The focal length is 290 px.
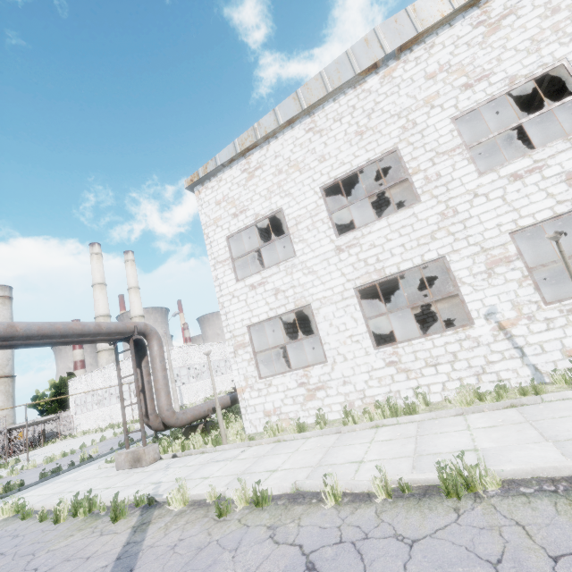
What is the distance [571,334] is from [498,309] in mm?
1570

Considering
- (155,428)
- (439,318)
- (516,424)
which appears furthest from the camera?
(439,318)

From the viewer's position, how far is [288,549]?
3588mm

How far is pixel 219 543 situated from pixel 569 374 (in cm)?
857

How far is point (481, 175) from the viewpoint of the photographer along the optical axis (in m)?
8.30

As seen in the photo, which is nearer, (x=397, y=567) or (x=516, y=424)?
(x=397, y=567)

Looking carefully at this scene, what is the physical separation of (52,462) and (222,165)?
70.8 feet

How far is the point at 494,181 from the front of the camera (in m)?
8.14

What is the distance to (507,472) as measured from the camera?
3752 mm

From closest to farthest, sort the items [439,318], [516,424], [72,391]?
[516,424] → [439,318] → [72,391]

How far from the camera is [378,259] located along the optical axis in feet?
30.7

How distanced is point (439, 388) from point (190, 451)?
8437mm

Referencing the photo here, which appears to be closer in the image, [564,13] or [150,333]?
[564,13]

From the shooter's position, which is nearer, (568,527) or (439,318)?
(568,527)

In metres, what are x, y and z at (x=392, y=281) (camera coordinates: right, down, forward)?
(5.08, -0.19, 13.61)

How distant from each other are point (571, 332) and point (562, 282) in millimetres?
9983

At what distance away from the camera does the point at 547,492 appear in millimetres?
3326

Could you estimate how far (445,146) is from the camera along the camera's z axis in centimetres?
882

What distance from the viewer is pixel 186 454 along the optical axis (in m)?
10.1

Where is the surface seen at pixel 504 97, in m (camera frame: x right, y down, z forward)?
(10.11, -8.71, 13.23)

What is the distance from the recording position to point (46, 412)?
4400 centimetres

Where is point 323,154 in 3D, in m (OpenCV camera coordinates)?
(1.42, -4.92, 10.66)

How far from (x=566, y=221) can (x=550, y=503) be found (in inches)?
470
